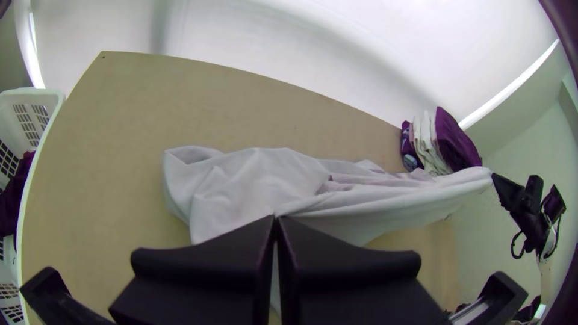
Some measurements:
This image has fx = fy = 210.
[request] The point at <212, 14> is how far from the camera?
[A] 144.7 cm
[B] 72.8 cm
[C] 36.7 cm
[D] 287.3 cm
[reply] C
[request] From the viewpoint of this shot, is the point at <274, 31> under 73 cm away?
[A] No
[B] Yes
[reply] B
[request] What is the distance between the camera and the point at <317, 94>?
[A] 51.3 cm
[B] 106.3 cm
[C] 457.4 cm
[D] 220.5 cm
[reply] A
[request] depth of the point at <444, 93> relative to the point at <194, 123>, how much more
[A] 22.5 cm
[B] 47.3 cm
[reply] A
